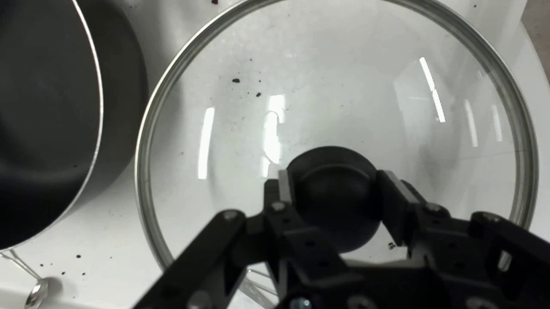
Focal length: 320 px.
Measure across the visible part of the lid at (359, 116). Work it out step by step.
True span ≈ 25.2 cm
Endpoints: (139, 141), (522, 98)
Apparent span = √((522 - 139)² + (141 - 98)²) = 385 px
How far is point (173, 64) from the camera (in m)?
0.202
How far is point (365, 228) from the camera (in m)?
0.157
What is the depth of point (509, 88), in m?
0.204
